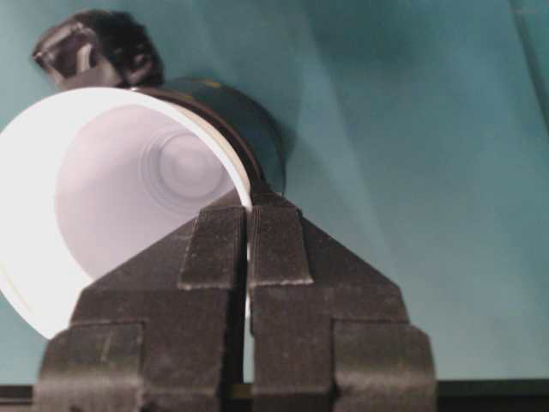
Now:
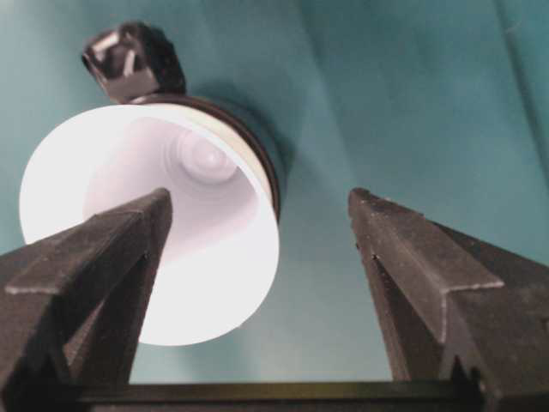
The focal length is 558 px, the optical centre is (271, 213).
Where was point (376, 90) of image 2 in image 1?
[381, 83]
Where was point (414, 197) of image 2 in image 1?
[423, 202]
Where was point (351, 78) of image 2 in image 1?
[353, 70]
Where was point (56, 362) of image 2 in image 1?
on the gripper
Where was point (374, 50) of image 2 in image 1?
[379, 38]
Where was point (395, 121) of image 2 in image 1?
[402, 118]
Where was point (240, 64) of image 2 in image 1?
[230, 55]
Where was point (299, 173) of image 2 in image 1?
[296, 175]
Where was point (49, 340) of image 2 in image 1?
on the gripper
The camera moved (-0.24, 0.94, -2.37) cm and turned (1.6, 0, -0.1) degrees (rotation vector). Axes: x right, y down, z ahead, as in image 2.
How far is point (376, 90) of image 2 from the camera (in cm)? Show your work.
Match in image 1: (381, 83)
Lens distortion: small
Corrected for the turn = (381, 83) rotated by (-1.6, 0, 0.1) degrees = (381, 100)
Shift in y = 100 - 90 = 10 px
Pixels from centre = 100 - 213 = -113 px
Depth = (focal length · move down - pixels from centre · move ahead) / shift = (558 · 0.94 - (-113) · (-2.37)) / 10 = (524.52 - 267.81) / 10 = 256.71 / 10 = 25.7 cm
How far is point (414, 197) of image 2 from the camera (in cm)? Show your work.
Match in image 1: (423, 202)
Lens distortion: small
Corrected for the turn = (423, 202) rotated by (-1.6, 0, 0.1) degrees = (423, 218)
Shift in y = 218 - 197 = 21 px
Pixels from centre = 218 - 213 = 5 px
Depth = (focal length · move down - pixels from centre · move ahead) / shift = (558 · 0.94 - 5 · (-2.37)) / 21 = (524.52 - (-11.85)) / 21 = 536.37 / 21 = 25.5 cm
